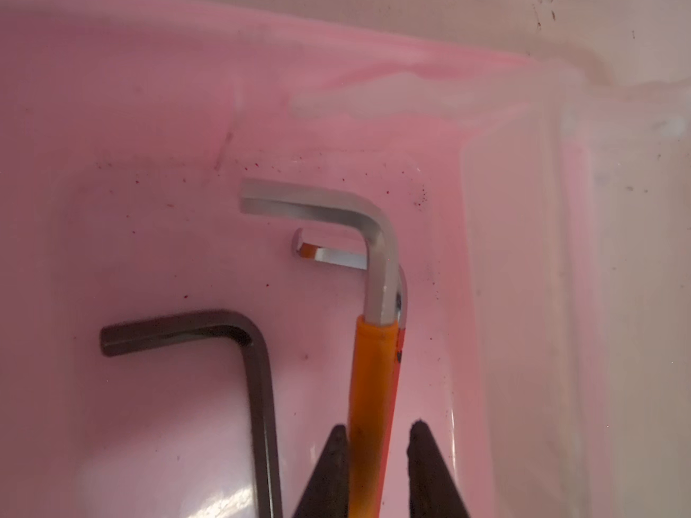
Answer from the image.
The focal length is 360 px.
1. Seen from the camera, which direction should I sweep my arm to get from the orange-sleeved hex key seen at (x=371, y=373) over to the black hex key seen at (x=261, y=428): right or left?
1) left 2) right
1) left
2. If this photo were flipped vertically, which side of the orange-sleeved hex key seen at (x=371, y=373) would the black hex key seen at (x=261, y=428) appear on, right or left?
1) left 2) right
1) left
